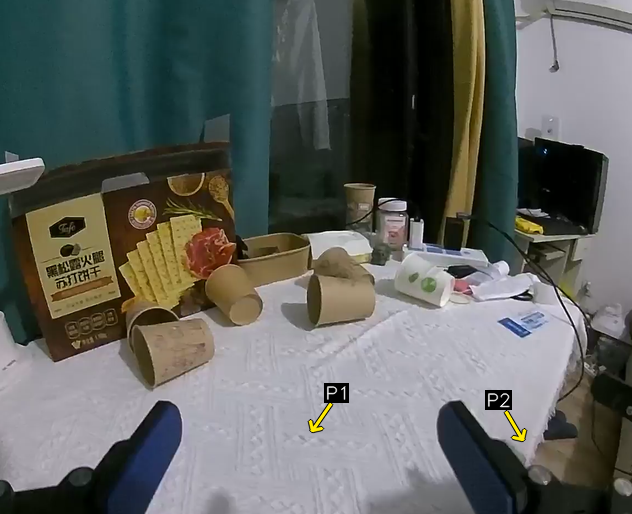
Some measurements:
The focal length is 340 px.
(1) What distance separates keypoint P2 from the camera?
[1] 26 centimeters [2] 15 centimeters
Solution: 1
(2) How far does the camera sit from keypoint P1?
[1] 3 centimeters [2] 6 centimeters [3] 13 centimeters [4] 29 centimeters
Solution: 4
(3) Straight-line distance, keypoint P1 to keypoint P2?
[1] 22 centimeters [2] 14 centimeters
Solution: 1
